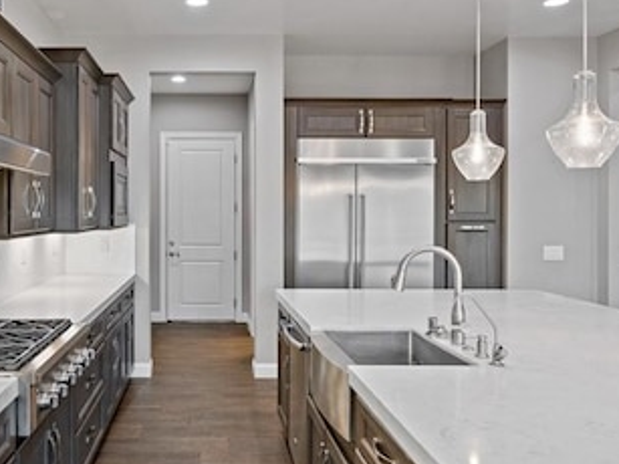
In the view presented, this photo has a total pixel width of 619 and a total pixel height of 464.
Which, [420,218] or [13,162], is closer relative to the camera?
[13,162]

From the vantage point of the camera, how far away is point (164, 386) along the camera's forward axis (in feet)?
17.1

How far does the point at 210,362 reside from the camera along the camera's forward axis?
20.1 feet

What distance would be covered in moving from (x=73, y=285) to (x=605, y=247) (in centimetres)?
450

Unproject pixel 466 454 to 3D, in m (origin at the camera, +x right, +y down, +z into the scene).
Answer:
(0.30, 0.44, 1.37)

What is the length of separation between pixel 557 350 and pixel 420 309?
1039mm

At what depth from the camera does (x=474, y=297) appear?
3825 mm

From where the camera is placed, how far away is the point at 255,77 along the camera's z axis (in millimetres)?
5655

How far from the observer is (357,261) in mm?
5740

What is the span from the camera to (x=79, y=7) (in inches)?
182

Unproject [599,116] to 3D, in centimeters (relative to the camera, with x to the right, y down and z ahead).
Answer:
(131, -54, 330)

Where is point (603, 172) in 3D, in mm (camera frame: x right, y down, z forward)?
(2461, -514, 6150)

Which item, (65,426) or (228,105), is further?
(228,105)

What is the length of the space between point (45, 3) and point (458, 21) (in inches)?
126

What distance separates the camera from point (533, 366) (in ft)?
7.17

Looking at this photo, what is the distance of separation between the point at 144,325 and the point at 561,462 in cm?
460

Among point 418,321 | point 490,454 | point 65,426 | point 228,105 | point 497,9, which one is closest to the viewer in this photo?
point 490,454

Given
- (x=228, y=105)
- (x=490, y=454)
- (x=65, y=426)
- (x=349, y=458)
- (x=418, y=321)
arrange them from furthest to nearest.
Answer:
1. (x=228, y=105)
2. (x=418, y=321)
3. (x=65, y=426)
4. (x=349, y=458)
5. (x=490, y=454)

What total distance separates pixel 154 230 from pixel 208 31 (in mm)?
3250

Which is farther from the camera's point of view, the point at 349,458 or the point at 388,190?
the point at 388,190

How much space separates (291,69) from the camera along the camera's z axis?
21.2ft

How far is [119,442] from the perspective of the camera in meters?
3.89

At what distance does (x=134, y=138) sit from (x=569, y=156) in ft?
11.2
